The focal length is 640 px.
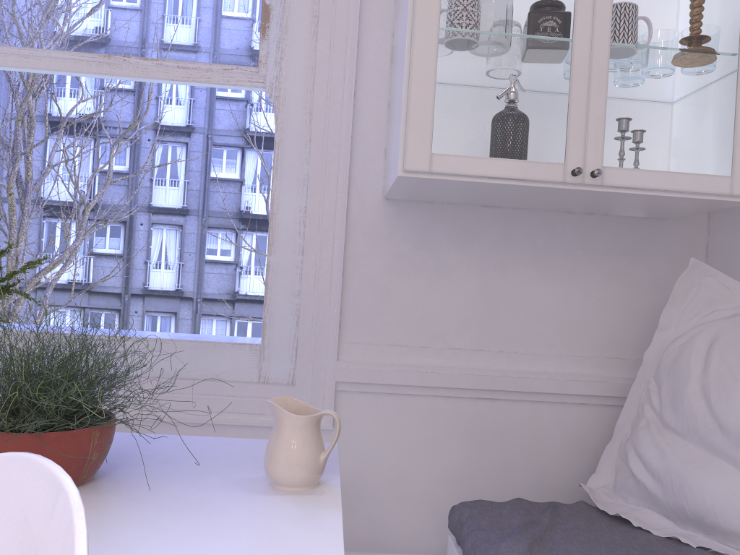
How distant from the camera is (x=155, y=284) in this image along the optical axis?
198 inches

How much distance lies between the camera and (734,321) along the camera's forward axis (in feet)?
5.02

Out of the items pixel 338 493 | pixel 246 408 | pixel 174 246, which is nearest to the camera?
pixel 338 493

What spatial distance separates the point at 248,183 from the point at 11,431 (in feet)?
13.7

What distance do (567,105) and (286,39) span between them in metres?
0.83

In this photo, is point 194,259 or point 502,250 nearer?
point 502,250

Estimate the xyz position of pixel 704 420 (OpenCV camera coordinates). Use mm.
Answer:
(746, 319, 1427)

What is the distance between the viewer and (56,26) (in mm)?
1880

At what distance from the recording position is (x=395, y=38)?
1710 millimetres

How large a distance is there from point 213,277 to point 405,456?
3565 millimetres

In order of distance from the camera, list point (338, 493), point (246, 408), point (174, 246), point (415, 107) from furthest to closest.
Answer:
1. point (174, 246)
2. point (246, 408)
3. point (415, 107)
4. point (338, 493)

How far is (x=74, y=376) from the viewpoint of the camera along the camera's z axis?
1091 mm

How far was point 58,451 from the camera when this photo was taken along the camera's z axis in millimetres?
1027

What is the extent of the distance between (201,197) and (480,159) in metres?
3.99

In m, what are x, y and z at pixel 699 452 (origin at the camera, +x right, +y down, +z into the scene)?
(0.74, 0.39, 1.43)

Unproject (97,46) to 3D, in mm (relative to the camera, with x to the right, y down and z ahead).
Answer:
(-801, -680, 1887)

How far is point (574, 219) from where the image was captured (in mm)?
1824

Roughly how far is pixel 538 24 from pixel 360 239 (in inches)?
27.9

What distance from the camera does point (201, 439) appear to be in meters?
1.46

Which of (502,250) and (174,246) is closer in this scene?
(502,250)

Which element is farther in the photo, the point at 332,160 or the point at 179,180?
the point at 179,180

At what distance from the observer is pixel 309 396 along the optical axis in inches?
69.8

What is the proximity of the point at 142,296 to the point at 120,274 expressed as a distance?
242mm
